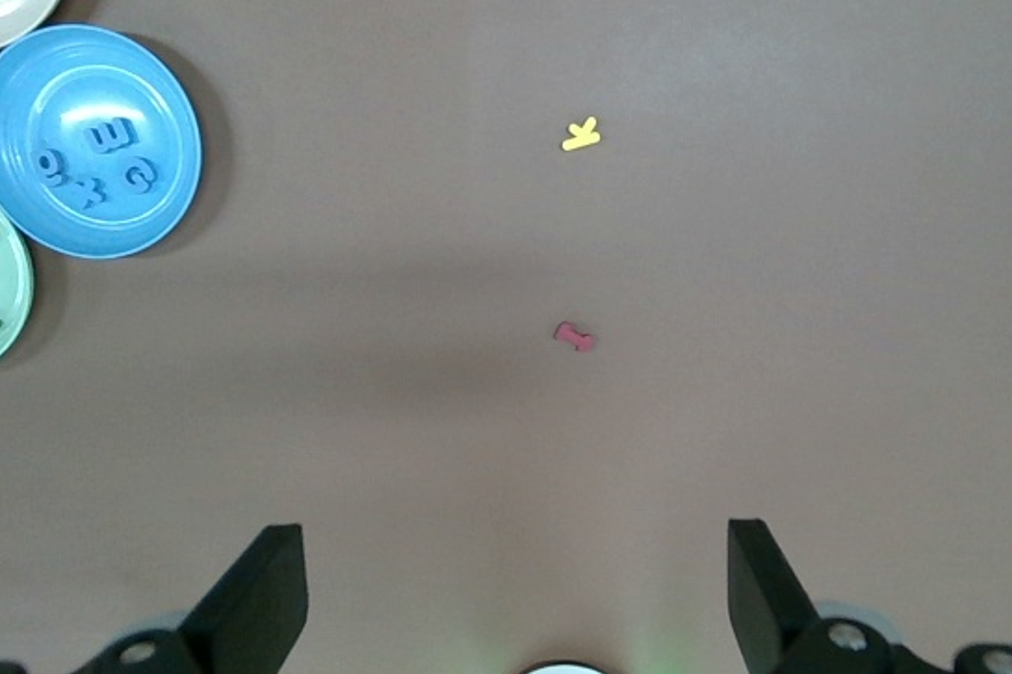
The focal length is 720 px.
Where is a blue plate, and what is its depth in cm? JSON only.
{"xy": [86, 134], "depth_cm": 63.1}
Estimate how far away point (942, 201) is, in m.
0.635
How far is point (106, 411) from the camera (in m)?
0.685
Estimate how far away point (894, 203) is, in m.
0.636
